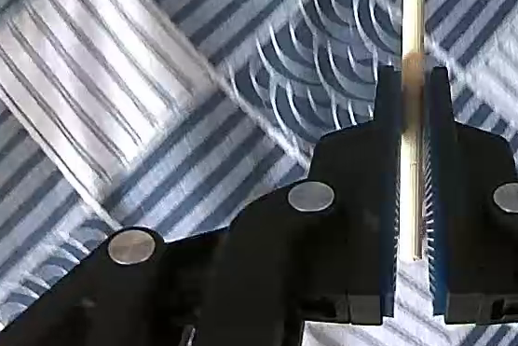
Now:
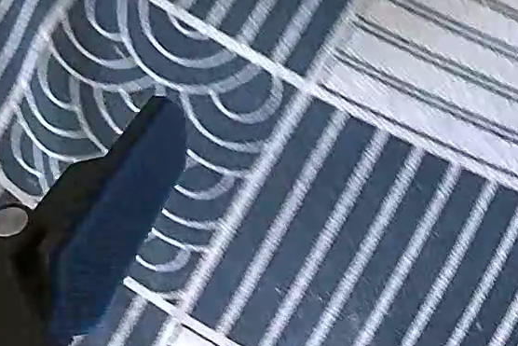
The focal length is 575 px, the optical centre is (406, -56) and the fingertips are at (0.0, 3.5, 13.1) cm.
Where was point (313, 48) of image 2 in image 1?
[471, 55]
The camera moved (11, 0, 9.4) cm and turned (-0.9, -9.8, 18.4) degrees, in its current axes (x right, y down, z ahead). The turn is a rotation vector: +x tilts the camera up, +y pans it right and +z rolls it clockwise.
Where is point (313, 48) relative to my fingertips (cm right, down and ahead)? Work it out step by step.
Match in image 1: (471, 55)
Lens distortion: small
Corrected for the turn = (471, 55) rotated by (0.9, 9.8, -18.4) degrees = (604, 7)
Parallax in x = 604 - 313 = 291 px
Pixels from centre = 604 - 406 = 198 px
Depth = (focal length × move right - pixels from centre × move ahead) / parallax = (575 × 11 - 198 × 9.4) / 291 = (6325 - 1861.2) / 291 = 4463.8 / 291 = 15.3 cm
Right of the camera = (x - centre x) × depth / focal length = (313 - 406) × 15.3 / 575 = -2.5 cm
Down from the camera = (y - centre y) × depth / focal length = (48 - (-56)) × 15.3 / 575 = 2.8 cm
Offset = (right, down, depth) - fingertips = (-2.5, 2.8, 15.3) - (0.0, 3.5, 13.1) = (-2.5, -0.7, 2.2) cm
Between the fingers? no
